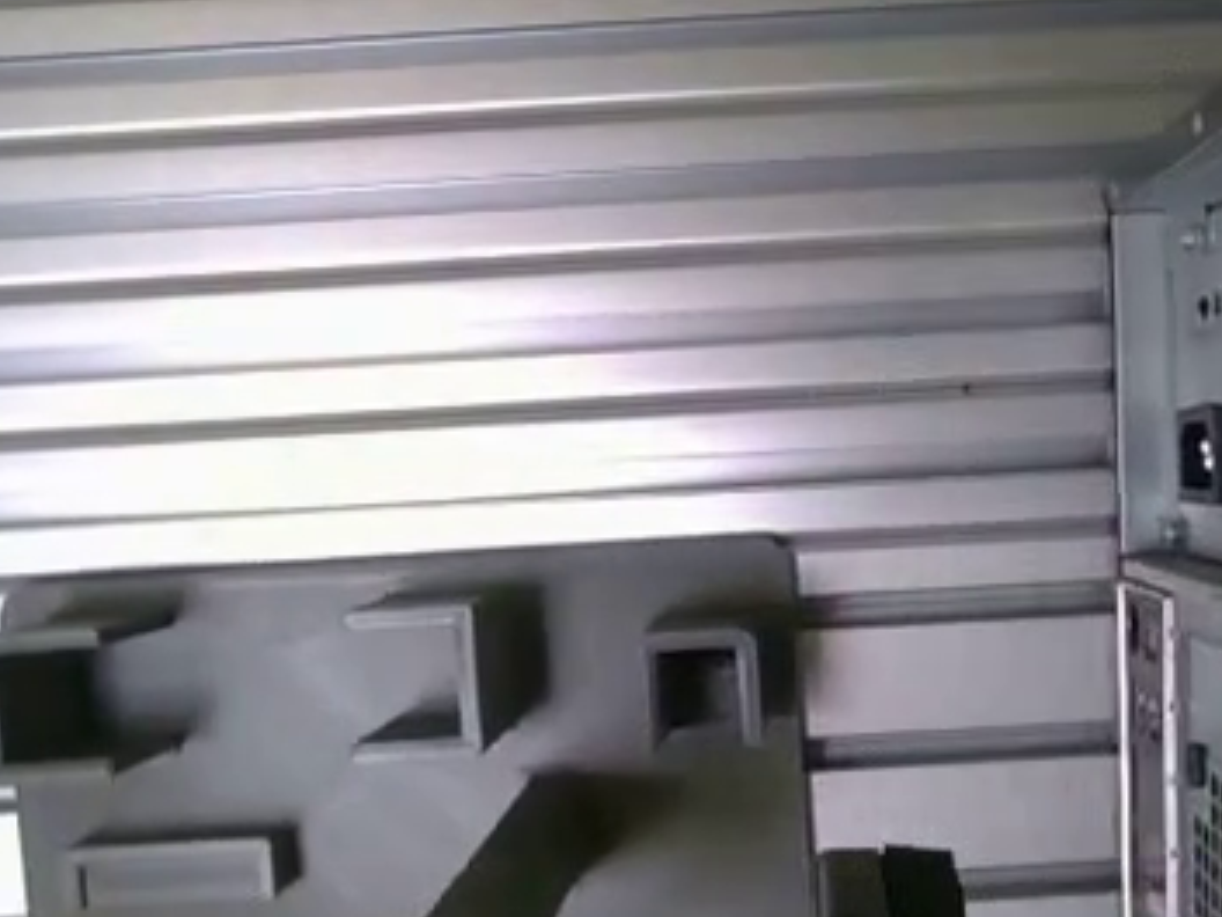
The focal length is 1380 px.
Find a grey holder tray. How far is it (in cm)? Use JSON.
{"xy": [362, 807], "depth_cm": 37.5}
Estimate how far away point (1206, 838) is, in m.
0.303
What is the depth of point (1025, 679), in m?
0.378
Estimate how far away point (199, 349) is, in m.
0.375
